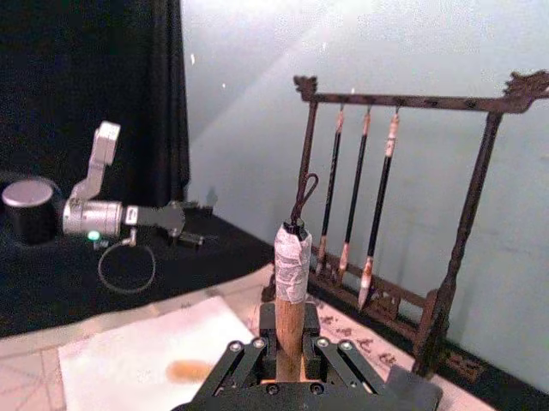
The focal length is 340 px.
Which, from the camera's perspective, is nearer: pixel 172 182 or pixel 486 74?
pixel 486 74

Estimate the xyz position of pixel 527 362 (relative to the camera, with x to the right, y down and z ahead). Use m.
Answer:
(0.338, 0.208, 0.443)

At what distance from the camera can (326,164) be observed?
673mm

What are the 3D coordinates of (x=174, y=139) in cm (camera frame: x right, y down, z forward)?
(-32.0, -21.9, 110.3)

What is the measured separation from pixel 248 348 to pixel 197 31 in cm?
105.9

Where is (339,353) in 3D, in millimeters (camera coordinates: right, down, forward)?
(26, 58, 131)

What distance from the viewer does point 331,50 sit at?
0.632m

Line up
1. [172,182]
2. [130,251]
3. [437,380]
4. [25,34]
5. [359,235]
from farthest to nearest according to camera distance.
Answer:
[172,182]
[25,34]
[130,251]
[359,235]
[437,380]

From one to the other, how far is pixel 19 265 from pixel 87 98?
0.542 meters

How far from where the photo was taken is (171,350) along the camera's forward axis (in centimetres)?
43.9

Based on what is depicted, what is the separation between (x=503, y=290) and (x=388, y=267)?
0.578 feet

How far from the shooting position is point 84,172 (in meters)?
1.002

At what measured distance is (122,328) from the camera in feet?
1.557

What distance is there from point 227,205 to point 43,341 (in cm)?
59.6

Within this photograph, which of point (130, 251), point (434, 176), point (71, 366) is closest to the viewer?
point (71, 366)

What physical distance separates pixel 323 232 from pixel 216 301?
209 millimetres

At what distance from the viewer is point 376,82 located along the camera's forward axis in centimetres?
56.9

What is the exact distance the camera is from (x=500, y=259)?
45.3cm

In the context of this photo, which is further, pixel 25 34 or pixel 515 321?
pixel 25 34

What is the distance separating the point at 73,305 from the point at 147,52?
2.682 feet

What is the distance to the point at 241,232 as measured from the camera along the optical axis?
908 mm

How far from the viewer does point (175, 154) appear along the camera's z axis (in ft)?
3.652
